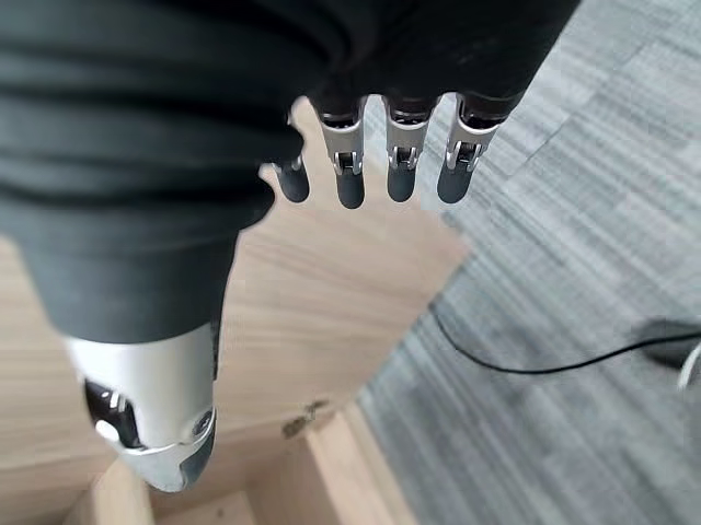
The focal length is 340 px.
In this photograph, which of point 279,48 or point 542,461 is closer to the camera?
point 279,48

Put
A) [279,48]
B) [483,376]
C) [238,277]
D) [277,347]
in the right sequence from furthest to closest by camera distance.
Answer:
1. [483,376]
2. [277,347]
3. [238,277]
4. [279,48]

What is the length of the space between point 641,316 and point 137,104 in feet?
2.258

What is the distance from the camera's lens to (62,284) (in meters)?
0.057

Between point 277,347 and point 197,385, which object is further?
point 277,347

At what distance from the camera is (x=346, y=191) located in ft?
0.593

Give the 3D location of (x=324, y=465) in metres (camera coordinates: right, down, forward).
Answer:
(-0.019, 0.372, 0.700)

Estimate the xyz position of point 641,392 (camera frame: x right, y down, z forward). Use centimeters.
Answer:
(45.0, 16.3, 50.7)

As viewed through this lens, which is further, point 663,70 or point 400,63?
point 663,70

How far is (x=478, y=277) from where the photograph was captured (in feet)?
2.227

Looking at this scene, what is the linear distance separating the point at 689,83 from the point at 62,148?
0.822 meters

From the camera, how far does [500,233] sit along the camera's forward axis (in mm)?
670

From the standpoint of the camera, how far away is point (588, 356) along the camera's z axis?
554mm

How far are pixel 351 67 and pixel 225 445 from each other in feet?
2.052

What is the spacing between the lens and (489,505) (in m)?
0.593

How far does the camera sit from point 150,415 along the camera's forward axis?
83 mm

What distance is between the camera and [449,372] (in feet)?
2.222

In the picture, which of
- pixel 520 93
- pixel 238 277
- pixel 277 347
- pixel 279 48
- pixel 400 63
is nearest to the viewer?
pixel 279 48

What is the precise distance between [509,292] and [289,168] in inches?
23.75

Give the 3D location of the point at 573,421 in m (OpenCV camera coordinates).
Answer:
(0.377, 0.223, 0.549)

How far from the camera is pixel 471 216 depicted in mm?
710

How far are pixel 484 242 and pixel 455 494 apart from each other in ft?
1.551

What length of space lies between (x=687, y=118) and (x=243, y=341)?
74.7 centimetres
